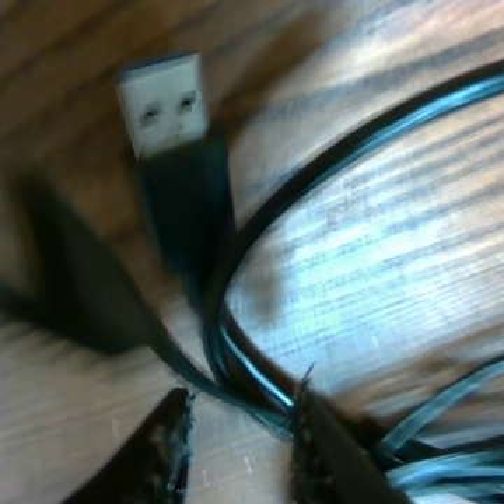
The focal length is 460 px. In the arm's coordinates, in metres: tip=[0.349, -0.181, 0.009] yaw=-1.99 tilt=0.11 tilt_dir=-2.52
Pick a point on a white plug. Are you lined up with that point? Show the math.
White plug: pixel (160, 86)
Spot straight below the gripper: (237, 360)
Offset right in the picture ≈ -0.013 m
Offset up in the picture ≈ 0.063 m
Picture right, in the arm's axes = (cos(yaw), sin(yaw)) = (cos(-1.99), sin(-1.99)) = (-0.407, -0.913)
Picture up, in the arm's axes = (-sin(yaw), cos(yaw)) = (0.913, -0.407)
Move = offset right · picture right + offset up · picture up = -0.013 · (-0.407, -0.913) + 0.063 · (0.913, -0.407) = (0.063, -0.014) m
Target = tip + move = (0.349, -0.181) + (0.063, -0.014) = (0.412, -0.195) m
Distance to move = √(0.063² + (-0.014)²) = 0.065 m
Lined up (within 0.02 m)? 0.065 ≥ 0.02, so no
